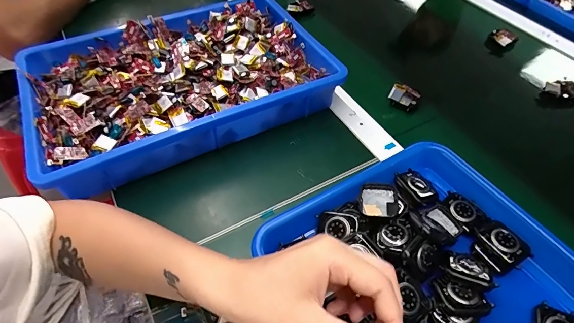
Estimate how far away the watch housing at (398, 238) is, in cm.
32.4
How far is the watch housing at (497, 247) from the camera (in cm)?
33.0
